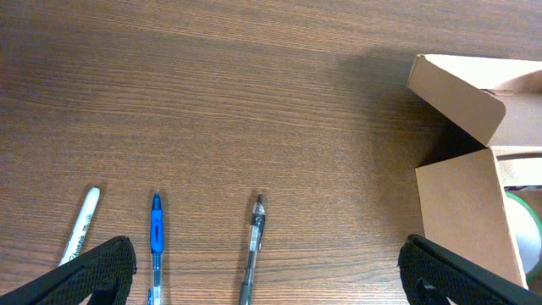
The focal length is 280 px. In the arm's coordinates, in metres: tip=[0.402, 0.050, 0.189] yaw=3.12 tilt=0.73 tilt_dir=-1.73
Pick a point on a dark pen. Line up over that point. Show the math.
Dark pen: pixel (253, 241)
Going straight down, the gripper lands at: (246, 234)
Gap right in the image ≈ 0.007 m
Gap up in the image ≈ -0.007 m
Image right, in the arm's axes = (cos(yaw), sin(yaw)) = (cos(3.12), sin(3.12)) = (-1.000, 0.022)
Image up, in the arm's axes = (-sin(yaw), cos(yaw)) = (-0.022, -1.000)
Move = gap right · image right + gap up · image up = 0.007 · (-1.000, 0.022) + (-0.007) · (-0.022, -1.000) = (-0.007, 0.007) m
Target = tip + move = (0.402, 0.050) + (-0.007, 0.007) = (0.395, 0.057) m
Distance to move = √((-0.007)² + 0.007²) = 0.010 m
Lined up before moving (within 0.02 m)? 0.010 < 0.02, so yes
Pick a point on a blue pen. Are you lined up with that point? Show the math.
Blue pen: pixel (156, 233)
Going straight down, the gripper lands at: (246, 234)
Gap right in the image ≈ -0.087 m
Gap up in the image ≈ 0.000 m
Image right, in the arm's axes = (cos(yaw), sin(yaw)) = (cos(3.12), sin(3.12)) = (-1.000, 0.022)
Image up, in the arm's axes = (-sin(yaw), cos(yaw)) = (-0.022, -1.000)
Move = gap right · image right + gap up · image up = -0.087 · (-1.000, 0.022) + 0.000 · (-0.022, -1.000) = (0.087, -0.002) m
Target = tip + move = (0.402, 0.050) + (0.087, -0.002) = (0.489, 0.048) m
Distance to move = √(0.087² + (-0.002)²) = 0.087 m
Lined up (within 0.02 m)? 0.087 ≥ 0.02, so no
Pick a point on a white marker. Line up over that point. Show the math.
White marker: pixel (80, 224)
Going straight down, the gripper lands at: (246, 234)
Gap right in the image ≈ -0.156 m
Gap up in the image ≈ 0.008 m
Image right, in the arm's axes = (cos(yaw), sin(yaw)) = (cos(3.12), sin(3.12)) = (-1.000, 0.022)
Image up, in the arm's axes = (-sin(yaw), cos(yaw)) = (-0.022, -1.000)
Move = gap right · image right + gap up · image up = -0.156 · (-1.000, 0.022) + 0.008 · (-0.022, -1.000) = (0.156, -0.011) m
Target = tip + move = (0.402, 0.050) + (0.156, -0.011) = (0.558, 0.039) m
Distance to move = √(0.156² + (-0.011)²) = 0.156 m
Lined up before moving (within 0.02 m)? 0.156 ≥ 0.02, so no
